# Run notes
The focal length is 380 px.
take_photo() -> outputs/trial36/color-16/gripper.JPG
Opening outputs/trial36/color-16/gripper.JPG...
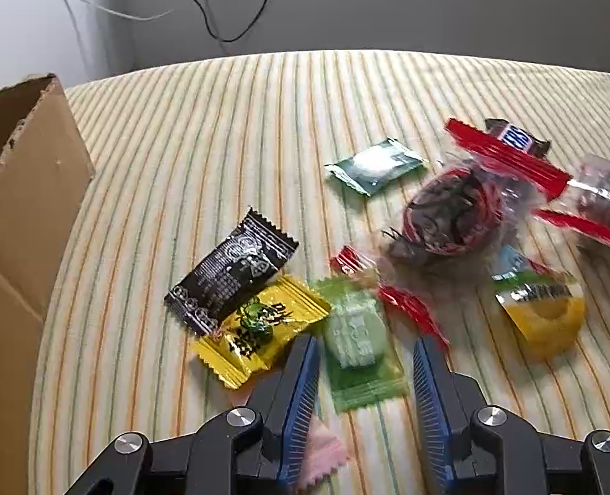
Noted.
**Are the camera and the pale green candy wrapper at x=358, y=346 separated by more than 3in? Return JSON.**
{"result": true}

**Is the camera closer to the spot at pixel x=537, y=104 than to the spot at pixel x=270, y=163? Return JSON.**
{"result": false}

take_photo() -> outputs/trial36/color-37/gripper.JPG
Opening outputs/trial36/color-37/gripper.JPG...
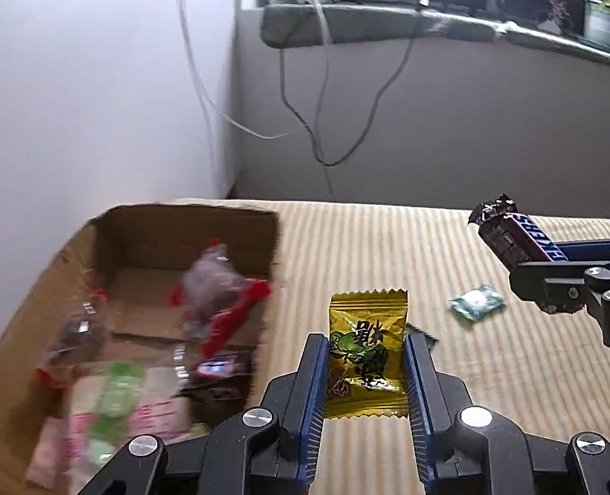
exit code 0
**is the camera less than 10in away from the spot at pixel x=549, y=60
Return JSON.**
{"result": false}

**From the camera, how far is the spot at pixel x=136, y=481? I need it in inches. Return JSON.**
{"result_in": 2.2}

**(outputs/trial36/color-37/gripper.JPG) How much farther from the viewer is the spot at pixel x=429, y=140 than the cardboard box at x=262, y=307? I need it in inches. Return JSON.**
{"result_in": 18.0}

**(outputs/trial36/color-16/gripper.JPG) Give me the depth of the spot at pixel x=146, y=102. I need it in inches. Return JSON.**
{"result_in": 9.1}

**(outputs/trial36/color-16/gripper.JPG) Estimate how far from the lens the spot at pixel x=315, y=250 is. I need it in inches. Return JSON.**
{"result_in": 6.1}

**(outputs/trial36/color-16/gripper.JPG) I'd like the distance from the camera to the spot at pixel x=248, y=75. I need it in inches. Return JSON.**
{"result_in": 9.5}

